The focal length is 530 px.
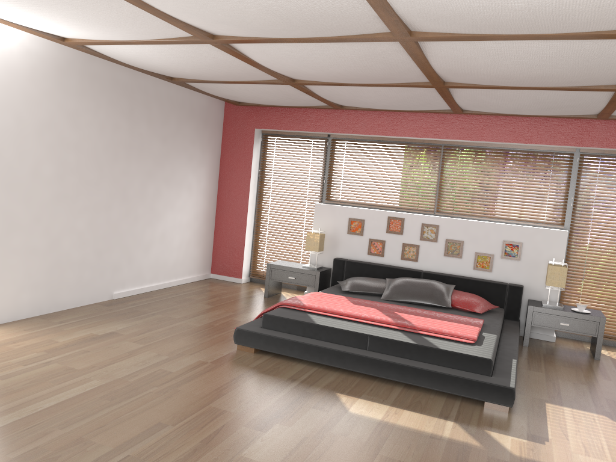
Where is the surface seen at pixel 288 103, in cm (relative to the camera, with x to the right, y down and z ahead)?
(-23, -148, 621)

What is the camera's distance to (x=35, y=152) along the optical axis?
461 centimetres

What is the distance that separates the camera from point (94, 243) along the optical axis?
538 centimetres

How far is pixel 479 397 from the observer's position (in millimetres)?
3691

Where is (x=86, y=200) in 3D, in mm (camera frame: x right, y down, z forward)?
(-2164, -302, 5208)

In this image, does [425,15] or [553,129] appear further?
[553,129]

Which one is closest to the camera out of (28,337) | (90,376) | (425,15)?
(425,15)

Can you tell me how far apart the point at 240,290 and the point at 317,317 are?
8.24 ft

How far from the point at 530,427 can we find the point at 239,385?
194cm

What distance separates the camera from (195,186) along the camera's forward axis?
6.89 m

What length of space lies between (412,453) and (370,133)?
14.2ft

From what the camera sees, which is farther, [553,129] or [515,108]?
[553,129]

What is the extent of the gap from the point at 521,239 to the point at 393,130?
1938 millimetres

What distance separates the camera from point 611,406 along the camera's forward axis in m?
3.96

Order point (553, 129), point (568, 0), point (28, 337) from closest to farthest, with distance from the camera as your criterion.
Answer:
point (568, 0), point (28, 337), point (553, 129)

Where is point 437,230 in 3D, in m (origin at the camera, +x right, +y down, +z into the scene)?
(1.50, -0.01, 6.15)

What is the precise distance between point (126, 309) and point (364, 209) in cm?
294

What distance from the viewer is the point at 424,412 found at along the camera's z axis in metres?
3.51

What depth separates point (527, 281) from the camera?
582 cm

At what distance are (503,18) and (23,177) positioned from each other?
12.9ft

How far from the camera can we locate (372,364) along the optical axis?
13.0 feet

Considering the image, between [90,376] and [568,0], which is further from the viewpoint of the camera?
[90,376]

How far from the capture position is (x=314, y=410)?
11.1 ft
